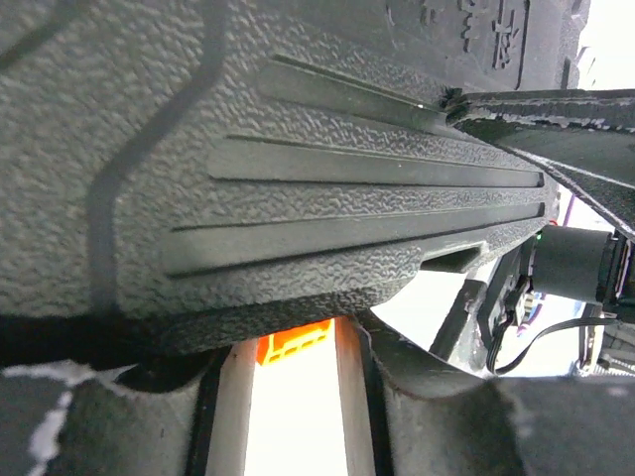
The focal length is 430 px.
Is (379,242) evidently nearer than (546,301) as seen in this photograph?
Yes

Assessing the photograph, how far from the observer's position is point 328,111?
74 mm

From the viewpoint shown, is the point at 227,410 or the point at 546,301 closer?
the point at 227,410

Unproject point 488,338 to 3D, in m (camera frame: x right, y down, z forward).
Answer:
(0.137, 0.081, 0.349)

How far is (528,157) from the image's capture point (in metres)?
0.11

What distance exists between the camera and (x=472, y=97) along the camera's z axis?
0.317 ft

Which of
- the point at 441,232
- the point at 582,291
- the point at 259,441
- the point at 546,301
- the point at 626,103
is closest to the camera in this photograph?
the point at 626,103

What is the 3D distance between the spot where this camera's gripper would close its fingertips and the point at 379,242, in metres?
0.07

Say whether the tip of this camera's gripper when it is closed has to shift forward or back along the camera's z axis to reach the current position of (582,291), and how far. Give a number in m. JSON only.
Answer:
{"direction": "forward", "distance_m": 0.202}

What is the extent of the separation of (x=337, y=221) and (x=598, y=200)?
74 millimetres

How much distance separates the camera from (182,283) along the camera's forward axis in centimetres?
5.7

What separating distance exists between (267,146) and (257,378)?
11.8cm

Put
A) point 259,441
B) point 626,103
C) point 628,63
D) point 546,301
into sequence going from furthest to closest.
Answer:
point 628,63, point 546,301, point 259,441, point 626,103

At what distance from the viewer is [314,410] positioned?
0.636 feet

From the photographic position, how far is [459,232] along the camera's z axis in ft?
0.39

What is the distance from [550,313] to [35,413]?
51.5 centimetres

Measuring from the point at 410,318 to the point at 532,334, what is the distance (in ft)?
0.87

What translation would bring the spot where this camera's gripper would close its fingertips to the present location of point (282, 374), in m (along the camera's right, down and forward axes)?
(-0.007, 0.036, 0.024)

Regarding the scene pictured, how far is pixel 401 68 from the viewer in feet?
0.29

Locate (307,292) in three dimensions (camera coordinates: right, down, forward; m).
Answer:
(-0.002, 0.010, 0.077)

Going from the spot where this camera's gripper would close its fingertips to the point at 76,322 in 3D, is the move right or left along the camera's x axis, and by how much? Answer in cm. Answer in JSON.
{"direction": "left", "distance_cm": 2.1}

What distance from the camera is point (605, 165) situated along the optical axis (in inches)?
3.88

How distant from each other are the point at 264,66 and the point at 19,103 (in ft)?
0.10

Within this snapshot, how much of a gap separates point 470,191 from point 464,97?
0.103ft

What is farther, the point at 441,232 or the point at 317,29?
the point at 441,232

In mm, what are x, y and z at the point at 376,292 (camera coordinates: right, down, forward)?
(12, 11, 91)

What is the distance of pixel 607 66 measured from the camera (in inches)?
21.18
